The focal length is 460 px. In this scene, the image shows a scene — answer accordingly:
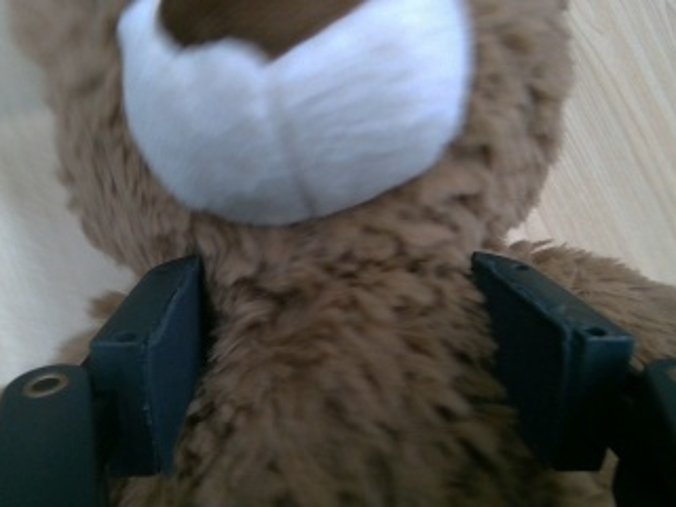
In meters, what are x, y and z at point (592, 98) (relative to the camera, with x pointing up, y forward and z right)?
(0.082, 0.256, 0.134)

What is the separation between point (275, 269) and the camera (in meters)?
0.091

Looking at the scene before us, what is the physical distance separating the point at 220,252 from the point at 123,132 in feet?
0.111

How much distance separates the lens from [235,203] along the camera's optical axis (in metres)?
0.092

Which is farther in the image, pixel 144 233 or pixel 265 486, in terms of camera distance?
pixel 144 233

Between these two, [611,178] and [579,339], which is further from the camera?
[611,178]

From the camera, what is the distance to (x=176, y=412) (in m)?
0.076

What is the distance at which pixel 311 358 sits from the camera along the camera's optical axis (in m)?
0.081

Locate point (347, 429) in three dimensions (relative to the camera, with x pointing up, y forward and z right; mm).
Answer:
(-29, 75, 1)

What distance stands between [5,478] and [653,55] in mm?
349

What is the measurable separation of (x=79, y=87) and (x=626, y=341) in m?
0.114

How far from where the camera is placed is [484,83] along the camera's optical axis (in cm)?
9.4

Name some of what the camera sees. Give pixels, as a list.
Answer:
- white muzzle (292,104)

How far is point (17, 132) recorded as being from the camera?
5.85 inches

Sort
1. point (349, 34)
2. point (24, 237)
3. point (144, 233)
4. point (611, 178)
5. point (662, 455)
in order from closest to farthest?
1. point (662, 455)
2. point (349, 34)
3. point (144, 233)
4. point (24, 237)
5. point (611, 178)

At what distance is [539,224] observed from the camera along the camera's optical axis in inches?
8.99

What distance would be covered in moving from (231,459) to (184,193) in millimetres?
52

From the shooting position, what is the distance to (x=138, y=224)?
104 millimetres
